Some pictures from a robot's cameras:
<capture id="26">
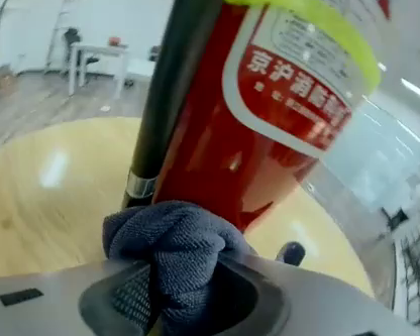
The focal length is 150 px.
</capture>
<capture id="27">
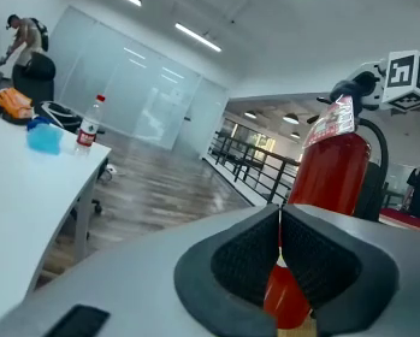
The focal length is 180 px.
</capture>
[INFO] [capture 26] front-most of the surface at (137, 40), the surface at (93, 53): the surface at (93, 53)
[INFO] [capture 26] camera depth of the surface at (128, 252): 73 mm
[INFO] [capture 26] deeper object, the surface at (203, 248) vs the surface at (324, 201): the surface at (324, 201)
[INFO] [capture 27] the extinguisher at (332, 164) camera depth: 263 mm
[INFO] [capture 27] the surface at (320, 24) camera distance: 2231 mm
